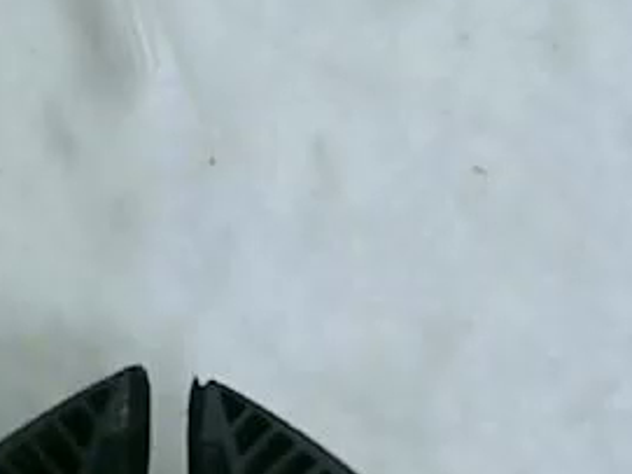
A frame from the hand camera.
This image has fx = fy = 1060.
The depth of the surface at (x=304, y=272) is 20 centimeters.
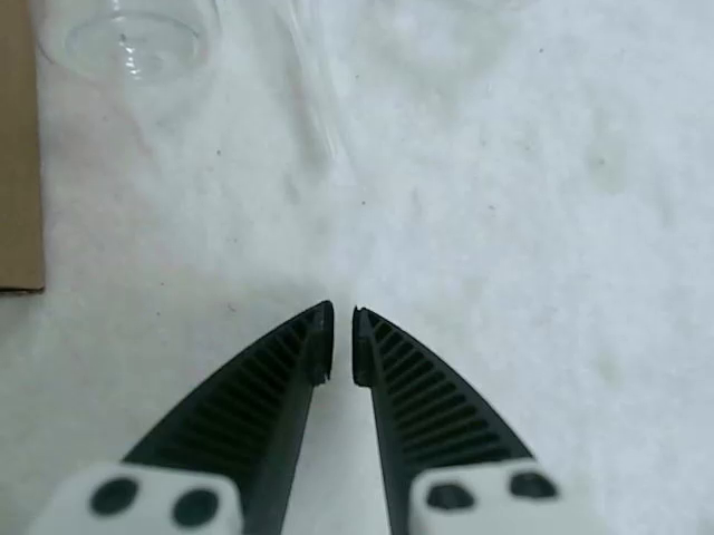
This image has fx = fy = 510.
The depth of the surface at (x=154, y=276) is 18 centimeters.
